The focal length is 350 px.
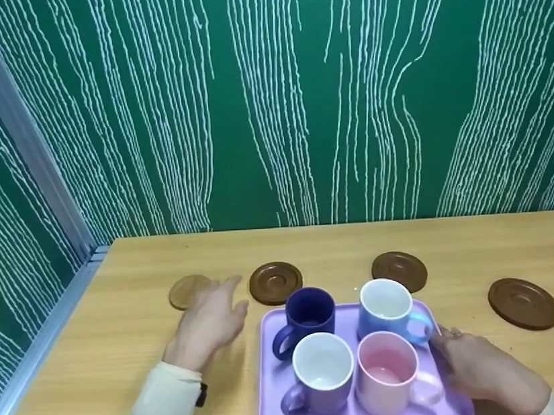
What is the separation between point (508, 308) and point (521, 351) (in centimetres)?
8.2

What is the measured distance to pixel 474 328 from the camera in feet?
1.987

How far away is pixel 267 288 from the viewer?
712 mm

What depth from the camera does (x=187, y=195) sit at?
2.727 feet

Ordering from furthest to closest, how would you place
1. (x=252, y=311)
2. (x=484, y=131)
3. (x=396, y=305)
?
(x=484, y=131), (x=252, y=311), (x=396, y=305)

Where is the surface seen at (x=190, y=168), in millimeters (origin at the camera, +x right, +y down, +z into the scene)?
(-191, -86, 788)

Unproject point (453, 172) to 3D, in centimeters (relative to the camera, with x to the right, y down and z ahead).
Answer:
(40.4, -7.9, 80.1)

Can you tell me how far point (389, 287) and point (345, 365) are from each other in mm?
159

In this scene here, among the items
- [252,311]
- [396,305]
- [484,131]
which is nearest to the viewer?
[396,305]

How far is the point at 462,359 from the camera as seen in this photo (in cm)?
47.9

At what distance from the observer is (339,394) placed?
0.486 meters

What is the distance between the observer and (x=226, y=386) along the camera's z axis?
56.0 cm

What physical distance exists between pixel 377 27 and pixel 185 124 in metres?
0.404

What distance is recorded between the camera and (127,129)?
73.6 cm

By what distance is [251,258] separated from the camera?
818mm

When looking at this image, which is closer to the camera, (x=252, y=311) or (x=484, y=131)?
(x=252, y=311)

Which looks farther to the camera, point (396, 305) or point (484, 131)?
point (484, 131)

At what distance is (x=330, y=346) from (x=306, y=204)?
16.41 inches

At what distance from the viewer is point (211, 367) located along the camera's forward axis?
1.937 feet

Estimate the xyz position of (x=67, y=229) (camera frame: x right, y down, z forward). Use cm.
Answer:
(-49.4, 5.3, 84.2)

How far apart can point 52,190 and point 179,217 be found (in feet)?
0.906

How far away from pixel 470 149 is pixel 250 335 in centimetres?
60.1
